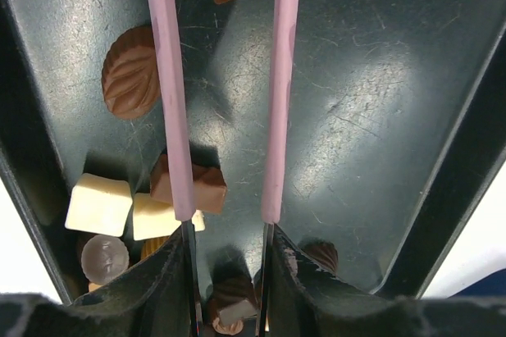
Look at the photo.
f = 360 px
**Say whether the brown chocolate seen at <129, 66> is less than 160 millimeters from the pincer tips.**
yes

